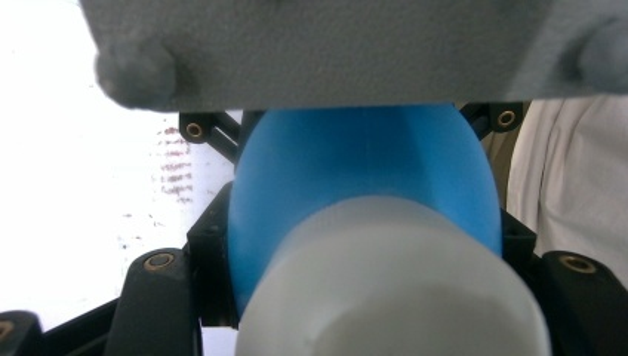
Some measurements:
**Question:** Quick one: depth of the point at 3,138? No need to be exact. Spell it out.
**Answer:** Three hundred three millimetres

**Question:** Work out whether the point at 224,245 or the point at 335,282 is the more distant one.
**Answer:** The point at 224,245

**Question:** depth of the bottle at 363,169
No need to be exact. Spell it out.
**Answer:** Seventy-five millimetres

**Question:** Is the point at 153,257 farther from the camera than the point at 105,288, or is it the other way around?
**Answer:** The point at 105,288

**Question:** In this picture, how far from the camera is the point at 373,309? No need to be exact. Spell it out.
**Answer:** Fifty-two millimetres

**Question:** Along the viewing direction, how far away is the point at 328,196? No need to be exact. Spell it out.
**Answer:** Seventy-four millimetres

